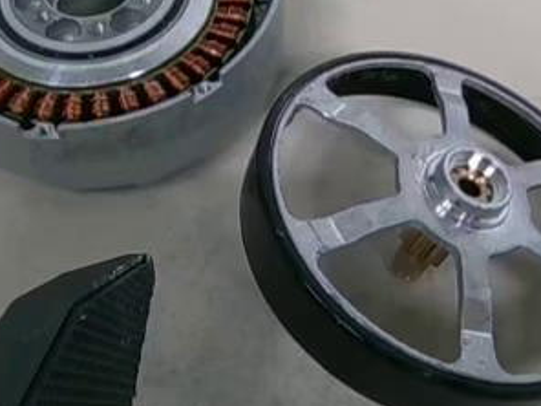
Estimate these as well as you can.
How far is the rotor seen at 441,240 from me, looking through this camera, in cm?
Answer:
It's roughly 12.9 cm from the lens.
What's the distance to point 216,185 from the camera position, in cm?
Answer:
Approximately 16.1 cm.
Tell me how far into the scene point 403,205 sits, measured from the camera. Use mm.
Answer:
130 mm or so.
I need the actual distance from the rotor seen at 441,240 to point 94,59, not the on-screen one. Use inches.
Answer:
It's about 3.2 in.
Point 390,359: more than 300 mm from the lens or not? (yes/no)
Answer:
no
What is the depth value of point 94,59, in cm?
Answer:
It's roughly 15.3 cm from the lens.
